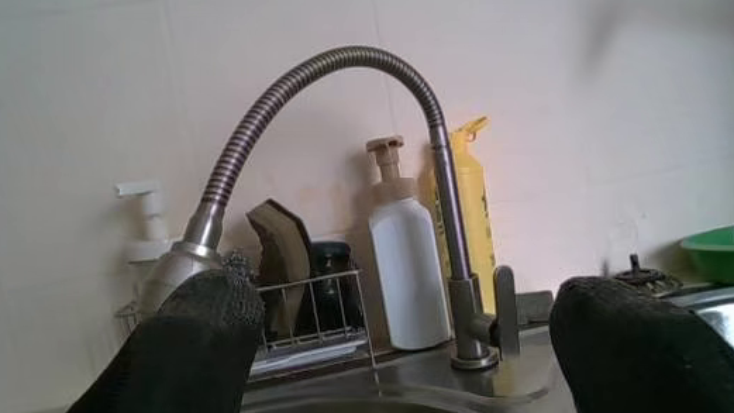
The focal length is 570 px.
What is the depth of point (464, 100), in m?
0.553
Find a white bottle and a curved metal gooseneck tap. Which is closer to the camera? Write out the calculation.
White bottle: at (403, 240), depth ≈ 49.0 cm
Curved metal gooseneck tap: at (193, 254), depth ≈ 29.6 cm
Compare the depths: 29.6 < 49.0
Answer: curved metal gooseneck tap
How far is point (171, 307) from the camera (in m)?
0.082
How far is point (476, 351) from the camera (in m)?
0.449
